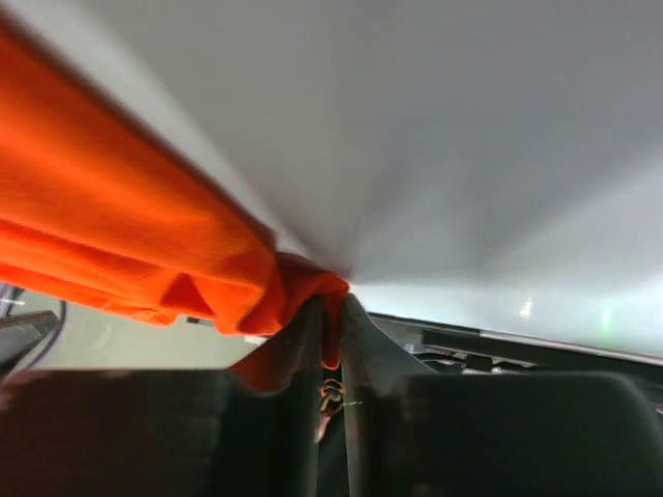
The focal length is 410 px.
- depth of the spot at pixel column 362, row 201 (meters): 0.072
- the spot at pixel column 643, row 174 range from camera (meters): 0.049
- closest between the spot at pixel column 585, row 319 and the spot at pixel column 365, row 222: spot at pixel column 365, row 222
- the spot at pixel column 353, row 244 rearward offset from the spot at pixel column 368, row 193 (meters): 0.031
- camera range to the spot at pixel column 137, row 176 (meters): 0.061
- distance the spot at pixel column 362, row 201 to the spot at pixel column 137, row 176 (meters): 0.036
